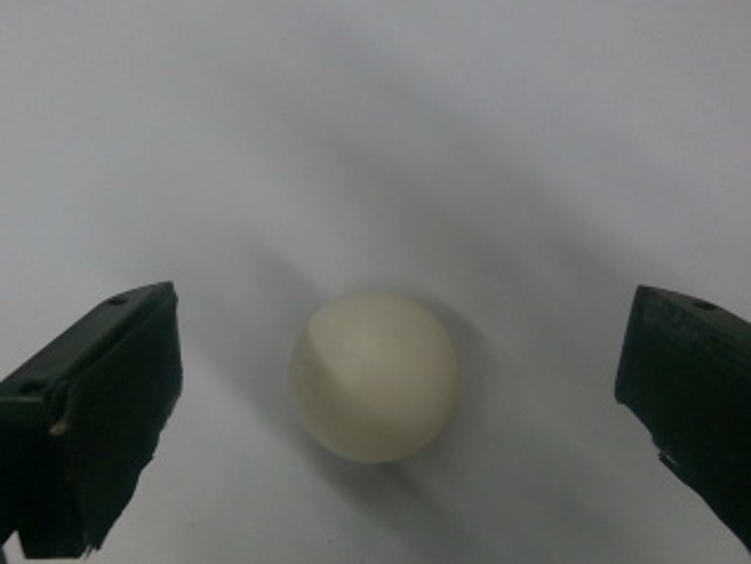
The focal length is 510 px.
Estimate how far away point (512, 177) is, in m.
0.158
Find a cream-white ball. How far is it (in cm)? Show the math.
Pixel: (374, 370)
Endpoints: (375, 294), (375, 461)
Size in the image = 461 − 294 = 167 px
True size ≈ 3.8 cm
Distance = focal length × true size ÷ size in the image = 510 × 3.8 ÷ 167 = 11.6 cm
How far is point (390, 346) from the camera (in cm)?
11.0
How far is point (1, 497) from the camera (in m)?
0.061
